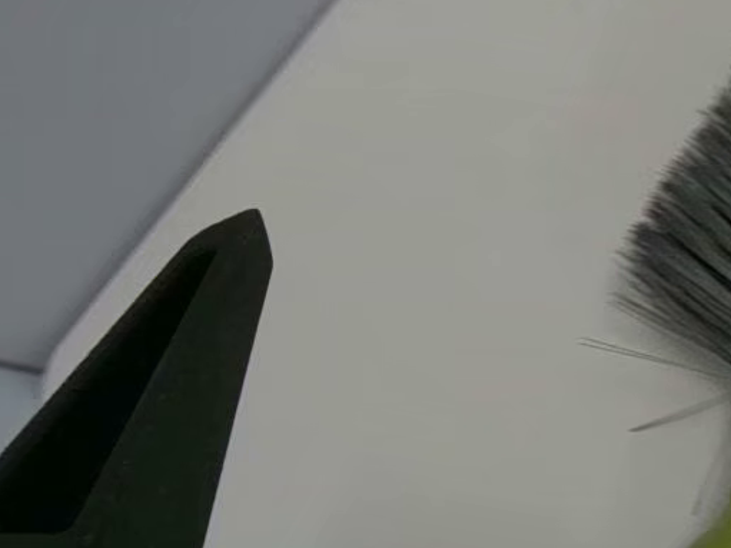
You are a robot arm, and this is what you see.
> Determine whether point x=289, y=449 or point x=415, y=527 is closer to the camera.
point x=415, y=527
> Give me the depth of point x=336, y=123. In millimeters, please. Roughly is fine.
about 481 mm
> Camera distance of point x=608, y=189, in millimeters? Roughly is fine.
about 363 mm
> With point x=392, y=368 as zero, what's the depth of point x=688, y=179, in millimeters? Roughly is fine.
about -123 mm
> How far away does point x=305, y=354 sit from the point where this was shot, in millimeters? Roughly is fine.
about 449 mm
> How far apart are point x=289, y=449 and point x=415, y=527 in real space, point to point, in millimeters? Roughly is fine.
about 83 mm
